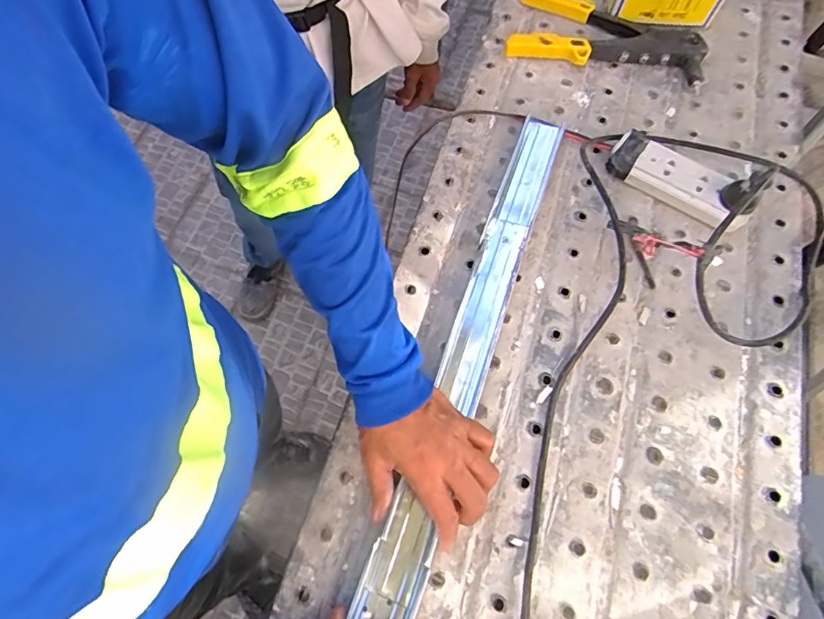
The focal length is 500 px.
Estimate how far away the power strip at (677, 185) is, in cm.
57.9
